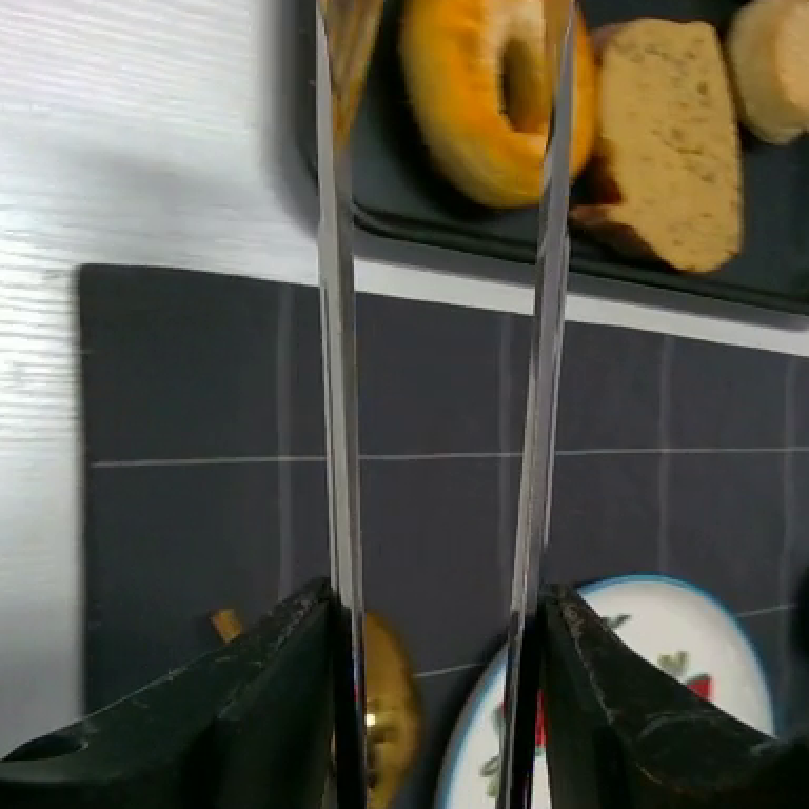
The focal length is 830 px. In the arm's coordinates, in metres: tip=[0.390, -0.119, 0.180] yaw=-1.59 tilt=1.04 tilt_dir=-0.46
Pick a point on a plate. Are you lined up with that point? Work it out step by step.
Plate: pixel (664, 616)
Spot straight below the gripper: (181, 559)
Offset right in the image ≈ 0.224 m
Offset up in the image ≈ -0.033 m
Image right, in the arm's axes = (cos(yaw), sin(yaw)) = (cos(-1.59), sin(-1.59)) = (-0.019, -1.000)
Image up, in the arm's axes = (-sin(yaw), cos(yaw)) = (1.000, -0.019)
Move = offset right · image right + offset up · image up = 0.224 · (-0.019, -1.000) + (-0.033) · (1.000, -0.019) = (-0.037, -0.223) m
Target = tip + move = (0.390, -0.119) + (-0.037, -0.223) = (0.353, -0.342) m
Length of the move = √((-0.037)² + (-0.223)²) = 0.226 m
Lined up (within 0.02 m)? 0.226 ≥ 0.02, so no
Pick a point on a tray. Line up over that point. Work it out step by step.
Tray: pixel (805, 258)
Spot straight below the gripper: (181, 559)
Offset right in the image ≈ 0.341 m
Offset up in the image ≈ 0.162 m
Image right, in the arm's axes = (cos(yaw), sin(yaw)) = (cos(-1.59), sin(-1.59)) = (-0.019, -1.000)
Image up, in the arm's axes = (-sin(yaw), cos(yaw)) = (1.000, -0.019)
Move = offset right · image right + offset up · image up = 0.341 · (-0.019, -1.000) + 0.162 · (1.000, -0.019) = (0.156, -0.344) m
Target = tip + move = (0.390, -0.119) + (0.156, -0.344) = (0.546, -0.463) m
Length of the move = √(0.156² + (-0.344)²) = 0.378 m
Already lined up (within 0.02 m)? 0.378 ≥ 0.02, so no
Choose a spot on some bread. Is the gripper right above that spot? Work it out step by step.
Bread: pixel (668, 152)
Spot straight below the gripper: (181, 559)
Offset right in the image ≈ 0.206 m
Offset up in the image ≈ 0.180 m
Image right, in the arm's axes = (cos(yaw), sin(yaw)) = (cos(-1.59), sin(-1.59)) = (-0.019, -1.000)
Image up, in the arm's axes = (-sin(yaw), cos(yaw)) = (1.000, -0.019)
Move = offset right · image right + offset up · image up = 0.206 · (-0.019, -1.000) + 0.180 · (1.000, -0.019) = (0.176, -0.209) m
Target = tip + move = (0.390, -0.119) + (0.176, -0.209) = (0.566, -0.328) m
Length of the move = √(0.176² + (-0.209)²) = 0.273 m
Lined up (within 0.02 m)? 0.273 ≥ 0.02, so no
